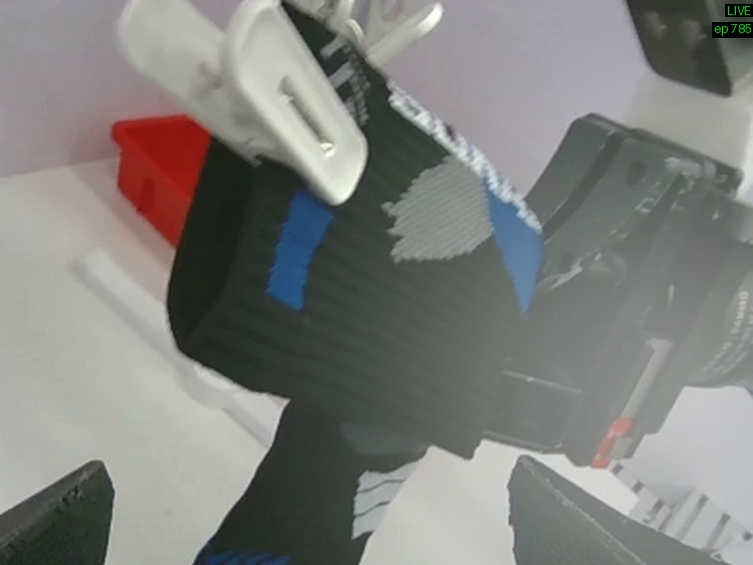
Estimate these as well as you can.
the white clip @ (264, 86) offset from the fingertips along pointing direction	5 cm
